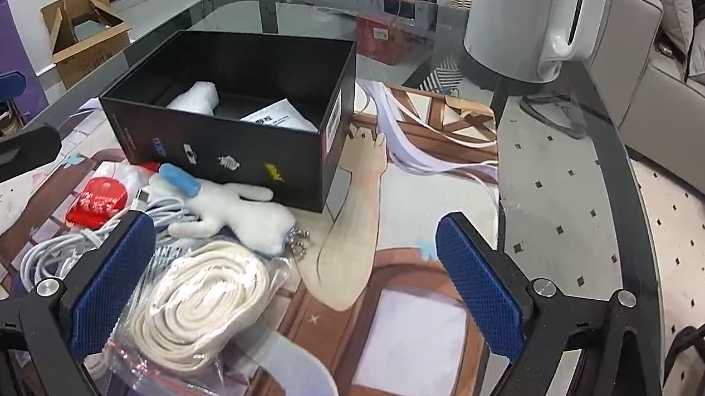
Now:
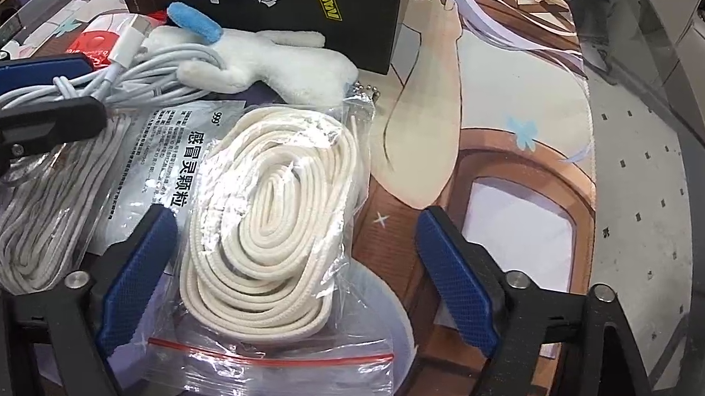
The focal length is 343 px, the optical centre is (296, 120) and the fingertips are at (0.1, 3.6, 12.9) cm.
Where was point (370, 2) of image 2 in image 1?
[302, 171]
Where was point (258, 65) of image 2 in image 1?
[224, 217]
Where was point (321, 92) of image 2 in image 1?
[264, 240]
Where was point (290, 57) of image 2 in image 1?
[246, 211]
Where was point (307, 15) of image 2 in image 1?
[260, 176]
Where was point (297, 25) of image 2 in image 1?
[254, 181]
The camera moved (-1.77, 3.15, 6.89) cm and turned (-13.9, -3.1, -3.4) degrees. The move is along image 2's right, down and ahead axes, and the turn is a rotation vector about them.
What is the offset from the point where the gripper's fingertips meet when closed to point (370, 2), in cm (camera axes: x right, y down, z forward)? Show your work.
In image 1: (302, 171)
Lens distortion: too large to triangulate
Estimated depth ~ 13.8 cm
Right of the camera ~ 3.2 cm
Down from the camera ~ -5.1 cm
From the fingertips = (right, down, depth) - fingertips = (3.2, -5.1, 13.8) - (0.1, 3.6, 12.9) = (3.1, -8.7, 0.9) cm
Between the fingers? no
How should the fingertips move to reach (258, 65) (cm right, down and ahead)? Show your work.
In image 1: (224, 217)
Lens distortion: too large to triangulate
Estimated depth ~ 15.2 cm
Right of the camera = (x - centre x) * depth / focal length = (258 - 296) * 15.2 / 343 = -1.7 cm
Down from the camera = (y - centre y) * depth / focal length = (65 - 120) * 15.2 / 343 = -2.4 cm
From the fingertips = (right, down, depth) - fingertips = (-1.7, -2.4, 15.2) - (0.1, 3.6, 12.9) = (-1.8, -6.0, 2.3) cm
Between the fingers? no
